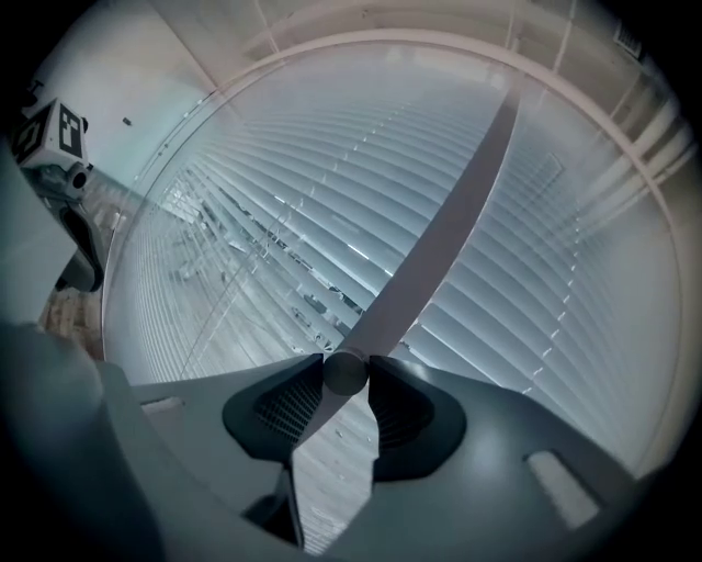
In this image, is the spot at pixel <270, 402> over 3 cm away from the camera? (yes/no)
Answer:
yes
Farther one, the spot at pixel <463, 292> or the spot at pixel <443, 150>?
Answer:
spot at pixel <443, 150>
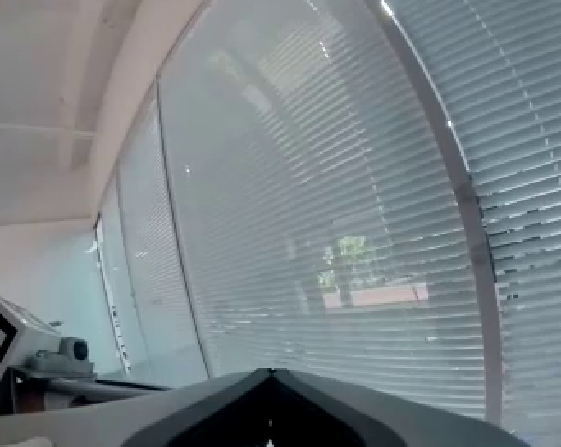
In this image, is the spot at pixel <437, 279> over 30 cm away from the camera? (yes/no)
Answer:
yes
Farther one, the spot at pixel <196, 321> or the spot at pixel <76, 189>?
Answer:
spot at pixel <76, 189>
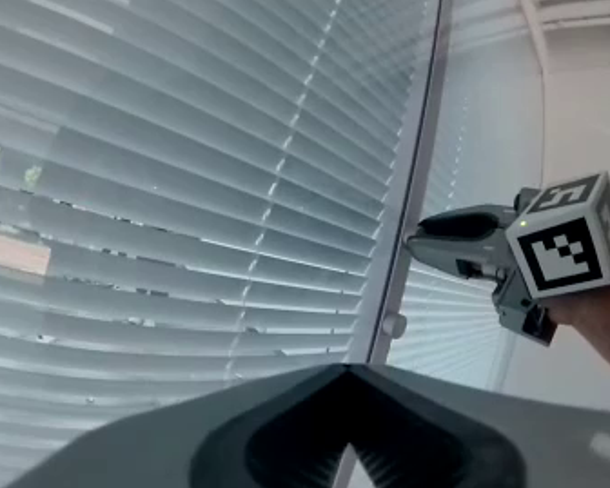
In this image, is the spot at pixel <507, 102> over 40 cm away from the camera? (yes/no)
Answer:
yes
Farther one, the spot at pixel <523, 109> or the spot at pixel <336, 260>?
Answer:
spot at pixel <523, 109>
